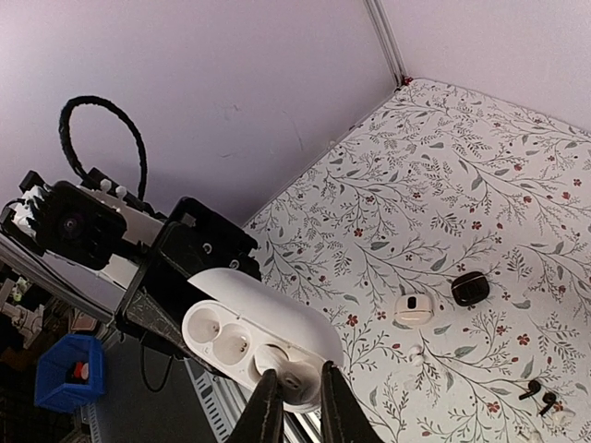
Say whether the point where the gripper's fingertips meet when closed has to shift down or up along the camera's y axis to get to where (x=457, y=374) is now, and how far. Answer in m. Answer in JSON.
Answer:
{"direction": "down", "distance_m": 0.148}

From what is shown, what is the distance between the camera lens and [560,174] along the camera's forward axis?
411 millimetres

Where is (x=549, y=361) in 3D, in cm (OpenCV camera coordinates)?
(32.2, 18.0, 28.1)

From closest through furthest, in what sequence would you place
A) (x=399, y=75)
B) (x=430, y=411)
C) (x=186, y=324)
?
1. (x=186, y=324)
2. (x=430, y=411)
3. (x=399, y=75)

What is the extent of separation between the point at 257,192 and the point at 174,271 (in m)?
0.60

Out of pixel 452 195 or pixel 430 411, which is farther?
pixel 452 195

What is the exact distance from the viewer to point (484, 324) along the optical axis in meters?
0.36

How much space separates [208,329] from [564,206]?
0.54 meters

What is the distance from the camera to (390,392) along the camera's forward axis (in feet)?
1.20

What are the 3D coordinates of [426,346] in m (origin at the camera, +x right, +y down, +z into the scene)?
(0.178, 0.174, 0.383)

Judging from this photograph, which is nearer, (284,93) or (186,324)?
(186,324)

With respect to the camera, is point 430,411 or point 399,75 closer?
point 430,411

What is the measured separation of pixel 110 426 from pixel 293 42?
974 mm

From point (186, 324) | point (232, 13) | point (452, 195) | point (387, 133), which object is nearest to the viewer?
point (186, 324)

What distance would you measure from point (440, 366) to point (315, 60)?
26.58 inches

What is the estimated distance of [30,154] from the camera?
0.45 meters

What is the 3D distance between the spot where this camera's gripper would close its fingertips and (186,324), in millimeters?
52

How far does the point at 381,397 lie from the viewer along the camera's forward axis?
1.208ft

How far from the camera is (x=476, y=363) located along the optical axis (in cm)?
33.4

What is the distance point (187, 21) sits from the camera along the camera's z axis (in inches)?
19.82

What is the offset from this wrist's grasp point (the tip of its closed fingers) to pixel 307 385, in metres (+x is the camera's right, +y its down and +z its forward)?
(0.002, 0.002, 0.000)

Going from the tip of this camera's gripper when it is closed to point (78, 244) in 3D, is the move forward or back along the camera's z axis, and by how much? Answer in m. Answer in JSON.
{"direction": "forward", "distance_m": 0.045}

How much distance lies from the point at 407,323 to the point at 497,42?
568mm

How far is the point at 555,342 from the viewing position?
29.0 cm

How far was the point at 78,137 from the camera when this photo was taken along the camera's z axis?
497 mm

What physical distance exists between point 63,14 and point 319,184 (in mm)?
632

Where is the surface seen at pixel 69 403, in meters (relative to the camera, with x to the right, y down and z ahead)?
(-0.579, 0.470, 0.562)
